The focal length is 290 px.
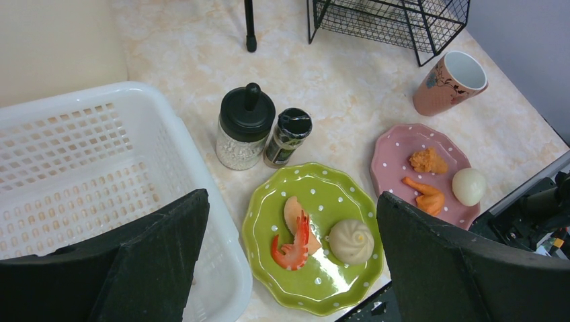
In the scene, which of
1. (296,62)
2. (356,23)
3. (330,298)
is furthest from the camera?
(356,23)

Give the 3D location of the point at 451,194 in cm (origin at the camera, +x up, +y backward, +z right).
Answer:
(-5.5, -47.1, 26.4)

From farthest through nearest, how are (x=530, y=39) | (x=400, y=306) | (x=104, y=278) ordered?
(x=530, y=39) → (x=400, y=306) → (x=104, y=278)

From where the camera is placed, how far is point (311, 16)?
0.586 m

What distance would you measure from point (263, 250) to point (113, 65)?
298mm

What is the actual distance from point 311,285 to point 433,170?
0.888ft

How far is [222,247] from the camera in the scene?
0.269m

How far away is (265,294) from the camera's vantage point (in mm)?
352

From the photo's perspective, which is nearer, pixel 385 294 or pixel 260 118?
pixel 260 118

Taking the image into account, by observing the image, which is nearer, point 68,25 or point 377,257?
point 68,25

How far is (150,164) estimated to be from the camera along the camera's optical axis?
0.368 metres

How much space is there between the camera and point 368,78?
553mm

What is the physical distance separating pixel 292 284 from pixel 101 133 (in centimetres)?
28.3

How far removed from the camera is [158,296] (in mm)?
95

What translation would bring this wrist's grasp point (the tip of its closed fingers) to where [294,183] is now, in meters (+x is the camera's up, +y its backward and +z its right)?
(-0.012, -0.264, 0.007)

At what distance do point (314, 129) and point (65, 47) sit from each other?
33.0 centimetres

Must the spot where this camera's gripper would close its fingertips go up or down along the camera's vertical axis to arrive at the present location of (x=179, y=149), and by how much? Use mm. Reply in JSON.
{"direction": "up", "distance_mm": 31}

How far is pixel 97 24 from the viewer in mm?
302

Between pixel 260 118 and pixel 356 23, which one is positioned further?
pixel 356 23

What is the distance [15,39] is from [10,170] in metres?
0.131

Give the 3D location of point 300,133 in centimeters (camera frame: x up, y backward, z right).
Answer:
(3.2, -33.4, 1.3)

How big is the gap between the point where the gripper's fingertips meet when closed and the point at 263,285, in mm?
224

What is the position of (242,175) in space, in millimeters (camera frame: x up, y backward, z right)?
(-20, -409, -66)

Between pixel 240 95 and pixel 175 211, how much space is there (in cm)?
23.5

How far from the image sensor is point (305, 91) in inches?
19.70

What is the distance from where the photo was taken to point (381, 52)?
59.5 centimetres

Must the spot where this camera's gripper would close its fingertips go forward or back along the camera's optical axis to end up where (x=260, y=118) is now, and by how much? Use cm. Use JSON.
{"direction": "forward", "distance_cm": 17.5}
